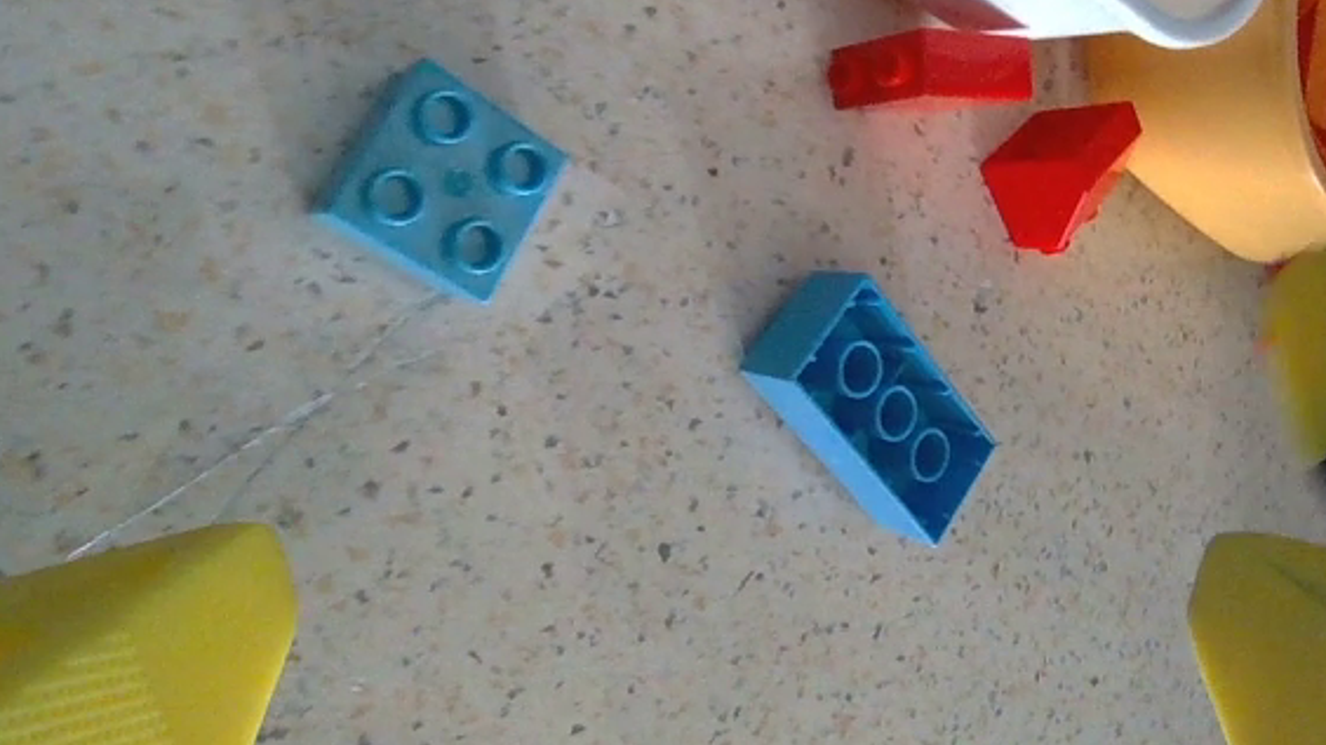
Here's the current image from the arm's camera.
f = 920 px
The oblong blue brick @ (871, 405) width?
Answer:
Maybe 0.036 metres.
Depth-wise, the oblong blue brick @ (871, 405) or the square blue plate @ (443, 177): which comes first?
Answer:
The square blue plate, I think.
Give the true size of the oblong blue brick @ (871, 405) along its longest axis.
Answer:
Approximately 0.067 metres.
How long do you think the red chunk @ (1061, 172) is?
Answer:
Maybe 0.047 metres.
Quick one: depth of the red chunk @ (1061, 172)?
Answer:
The red chunk @ (1061, 172) sits about 0.241 metres away.
